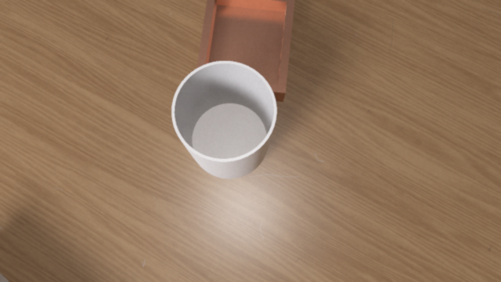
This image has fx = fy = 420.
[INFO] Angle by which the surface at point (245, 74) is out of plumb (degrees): 0
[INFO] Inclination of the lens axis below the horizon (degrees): 77
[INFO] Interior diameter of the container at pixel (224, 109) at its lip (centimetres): 6.1
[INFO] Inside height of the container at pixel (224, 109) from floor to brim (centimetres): 8.0
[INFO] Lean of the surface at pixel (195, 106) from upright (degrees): 1
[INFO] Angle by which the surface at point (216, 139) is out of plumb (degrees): 90
